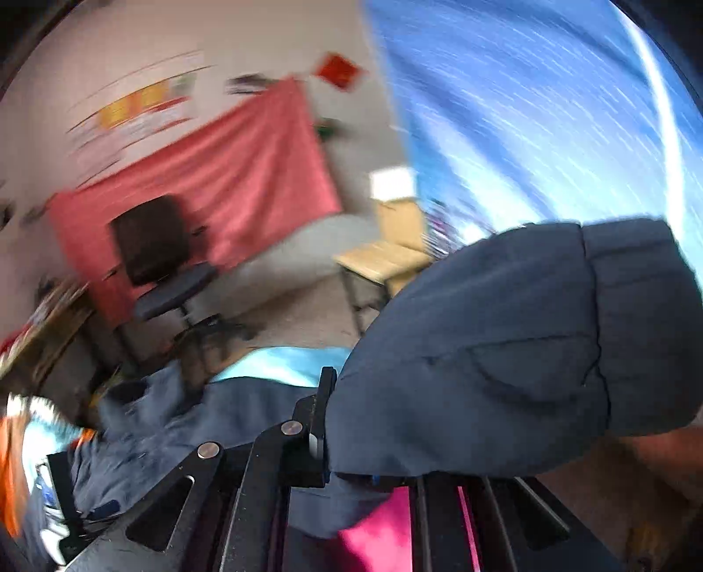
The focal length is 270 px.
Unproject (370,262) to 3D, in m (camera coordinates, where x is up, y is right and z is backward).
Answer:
(0.158, 0.082, -0.976)

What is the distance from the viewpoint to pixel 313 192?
1693mm

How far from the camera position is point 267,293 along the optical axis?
1.795 m

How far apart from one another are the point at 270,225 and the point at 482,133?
141.9cm

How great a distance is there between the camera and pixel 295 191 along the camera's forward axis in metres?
1.631

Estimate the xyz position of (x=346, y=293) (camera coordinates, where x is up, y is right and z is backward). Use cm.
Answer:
(8.2, -0.8, -170.7)

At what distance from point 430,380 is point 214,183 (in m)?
1.710

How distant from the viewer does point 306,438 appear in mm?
76

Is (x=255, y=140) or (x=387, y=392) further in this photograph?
(x=255, y=140)

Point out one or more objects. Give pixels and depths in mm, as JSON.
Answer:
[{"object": "light blue table cover", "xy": [281, 365], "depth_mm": 474}]

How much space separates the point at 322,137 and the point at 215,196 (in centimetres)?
81.1

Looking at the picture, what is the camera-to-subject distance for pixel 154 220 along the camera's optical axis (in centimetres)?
116.3

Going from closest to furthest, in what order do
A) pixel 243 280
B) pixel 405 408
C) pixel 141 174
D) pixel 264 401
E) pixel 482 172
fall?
1. pixel 405 408
2. pixel 264 401
3. pixel 482 172
4. pixel 141 174
5. pixel 243 280

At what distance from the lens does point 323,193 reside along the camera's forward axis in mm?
1712

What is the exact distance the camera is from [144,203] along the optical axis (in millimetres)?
1161

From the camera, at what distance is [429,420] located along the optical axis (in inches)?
2.45

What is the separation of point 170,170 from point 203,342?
103.4cm

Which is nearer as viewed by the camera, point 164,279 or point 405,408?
point 405,408
